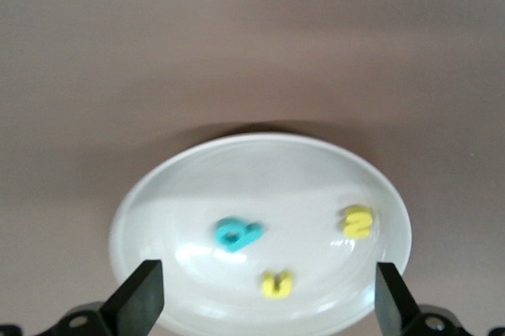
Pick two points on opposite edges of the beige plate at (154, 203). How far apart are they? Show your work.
Physical size ≈ 19.8 cm
Opposite edges: (109, 241), (411, 241)
Apparent size = 411 − 109 = 302 px
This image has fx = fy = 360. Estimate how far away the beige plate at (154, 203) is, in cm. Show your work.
Depth = focal length × physical size ÷ apparent size = 360 × 19.8 ÷ 302 = 23.6 cm
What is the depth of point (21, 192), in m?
0.238
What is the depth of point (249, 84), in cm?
21.0
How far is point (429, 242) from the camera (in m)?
0.281
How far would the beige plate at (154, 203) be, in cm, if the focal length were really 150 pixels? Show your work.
Depth = focal length × physical size ÷ apparent size = 150 × 19.8 ÷ 302 = 9.8 cm
